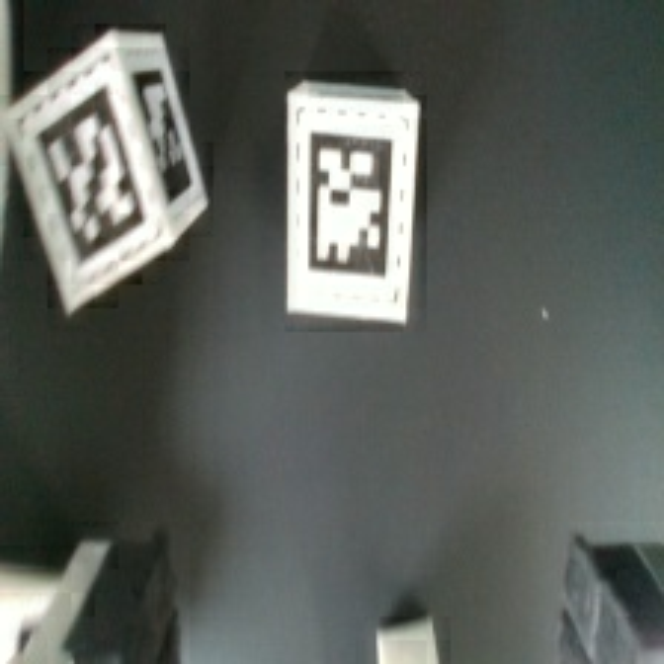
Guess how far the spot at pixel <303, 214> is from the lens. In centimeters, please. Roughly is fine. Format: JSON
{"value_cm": 12}

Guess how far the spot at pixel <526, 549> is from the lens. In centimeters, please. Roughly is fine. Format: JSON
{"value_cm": 17}

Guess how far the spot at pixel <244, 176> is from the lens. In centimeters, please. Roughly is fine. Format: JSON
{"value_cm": 14}

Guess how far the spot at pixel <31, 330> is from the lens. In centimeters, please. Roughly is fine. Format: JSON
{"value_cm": 16}

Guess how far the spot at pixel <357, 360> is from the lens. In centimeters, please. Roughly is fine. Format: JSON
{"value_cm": 16}

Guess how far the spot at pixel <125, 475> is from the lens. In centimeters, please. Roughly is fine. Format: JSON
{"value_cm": 16}

